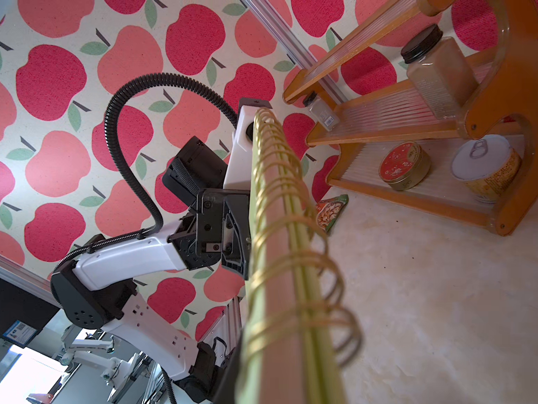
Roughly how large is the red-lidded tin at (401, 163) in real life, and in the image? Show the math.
Physical span ≈ 9.9 cm
Edges: (389, 151), (420, 181)
Span in pixels = √((420 - 389)² + (181 - 151)²) = 43 px
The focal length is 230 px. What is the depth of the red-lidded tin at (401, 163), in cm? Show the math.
Depth = focal length × physical span / span in pixels = 230 × 9.9 / 43 = 53.0 cm
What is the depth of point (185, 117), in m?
0.710
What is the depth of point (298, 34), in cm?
69.3
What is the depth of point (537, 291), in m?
0.264
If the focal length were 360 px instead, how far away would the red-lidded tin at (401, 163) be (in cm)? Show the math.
Depth = focal length × physical span / span in pixels = 360 × 9.9 / 43 = 82.9 cm
